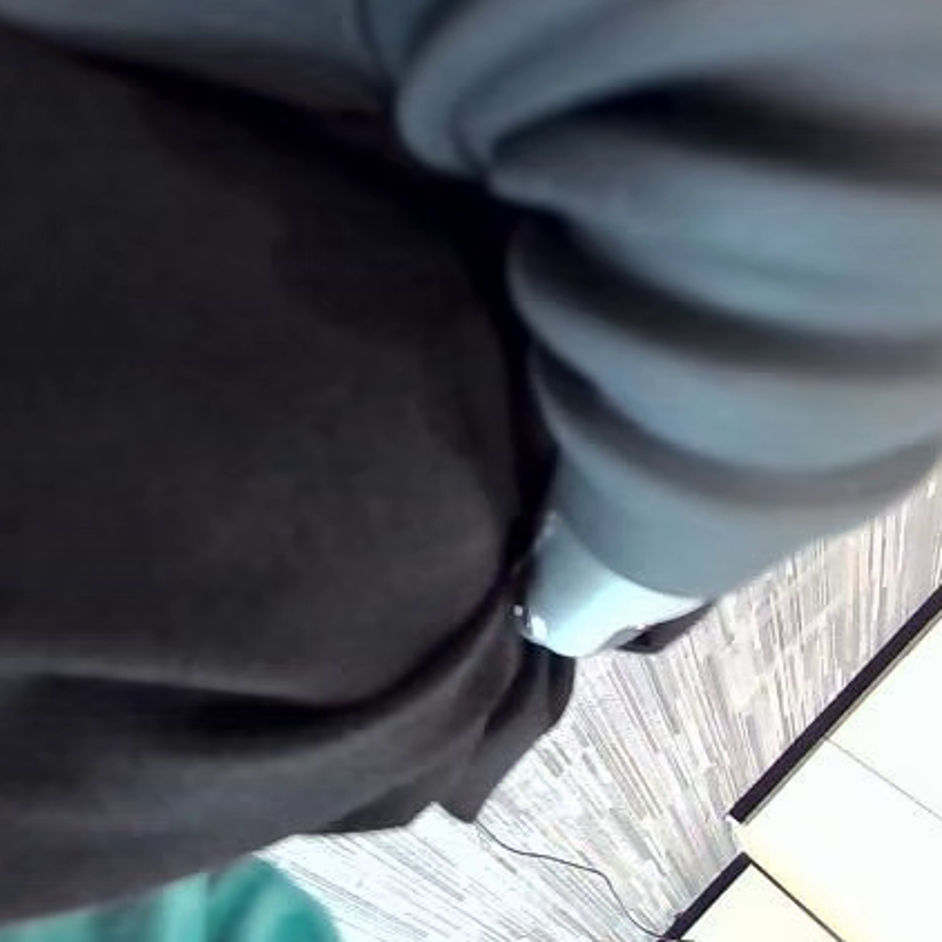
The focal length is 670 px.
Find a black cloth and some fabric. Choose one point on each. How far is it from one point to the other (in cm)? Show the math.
Black cloth: pixel (117, 474), depth ≈ 6.5 cm
Fabric: pixel (806, 172), depth ≈ 4.5 cm
Offset across the image ≈ 5.9 cm
Depth offset = 6.5 - 4.5 = 2.0 cm
Distance = sqrt(offset across the image^2 + depth offset^2) = sqrt(5.9^2 + 2.0^2) = 6.2 cm
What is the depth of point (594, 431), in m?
0.068
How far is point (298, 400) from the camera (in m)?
0.073
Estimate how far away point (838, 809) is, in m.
1.794
